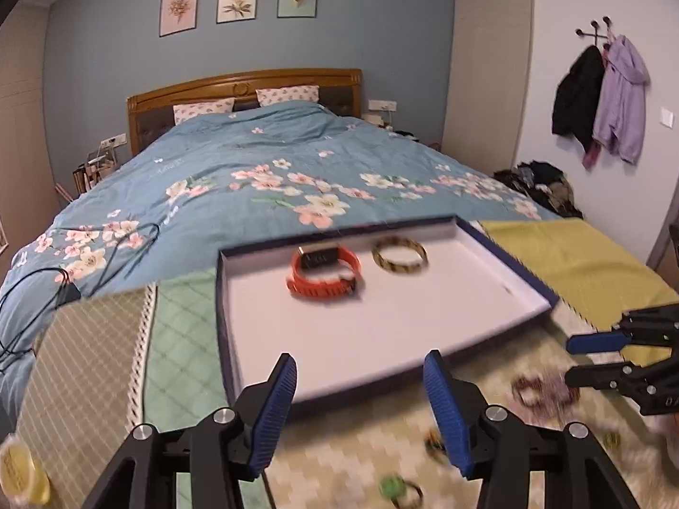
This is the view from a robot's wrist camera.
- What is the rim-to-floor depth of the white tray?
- 2.4 centimetres
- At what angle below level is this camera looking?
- 33 degrees
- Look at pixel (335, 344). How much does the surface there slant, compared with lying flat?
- 1 degree
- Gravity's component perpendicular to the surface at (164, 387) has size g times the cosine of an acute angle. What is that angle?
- 0 degrees
